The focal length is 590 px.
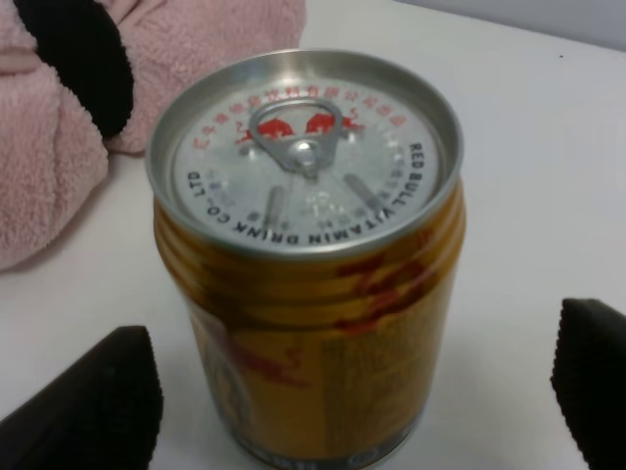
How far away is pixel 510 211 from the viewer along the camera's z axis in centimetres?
21.9

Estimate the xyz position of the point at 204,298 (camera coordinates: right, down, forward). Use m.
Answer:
(-0.019, 0.011, 0.104)

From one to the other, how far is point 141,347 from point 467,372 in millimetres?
104

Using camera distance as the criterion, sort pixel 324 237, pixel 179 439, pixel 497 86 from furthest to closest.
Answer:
pixel 497 86
pixel 179 439
pixel 324 237

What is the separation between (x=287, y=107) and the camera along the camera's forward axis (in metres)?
0.121

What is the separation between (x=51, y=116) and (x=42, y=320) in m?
0.063

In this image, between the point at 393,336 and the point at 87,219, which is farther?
the point at 87,219

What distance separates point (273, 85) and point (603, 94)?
0.649 ft

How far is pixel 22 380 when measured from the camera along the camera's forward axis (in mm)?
175

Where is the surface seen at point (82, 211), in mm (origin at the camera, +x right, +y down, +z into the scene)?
(-85, -9, 218)

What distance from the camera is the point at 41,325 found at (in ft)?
0.615

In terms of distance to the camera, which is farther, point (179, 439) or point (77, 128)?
point (77, 128)

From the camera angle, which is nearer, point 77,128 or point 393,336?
point 393,336

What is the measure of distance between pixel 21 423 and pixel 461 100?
0.229 meters

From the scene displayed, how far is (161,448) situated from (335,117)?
0.102 meters

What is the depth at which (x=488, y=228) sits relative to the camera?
214 millimetres

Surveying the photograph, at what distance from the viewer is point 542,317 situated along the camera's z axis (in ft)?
0.615

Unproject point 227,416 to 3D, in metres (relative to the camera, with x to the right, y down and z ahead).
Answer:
(-0.022, 0.045, 0.149)

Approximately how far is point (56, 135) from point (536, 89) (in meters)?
0.201

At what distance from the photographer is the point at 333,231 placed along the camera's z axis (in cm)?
9.8

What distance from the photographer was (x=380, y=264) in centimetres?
9.6

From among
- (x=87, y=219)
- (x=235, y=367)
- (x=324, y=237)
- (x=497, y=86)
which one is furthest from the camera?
(x=497, y=86)

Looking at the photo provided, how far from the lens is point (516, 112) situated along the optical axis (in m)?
0.259
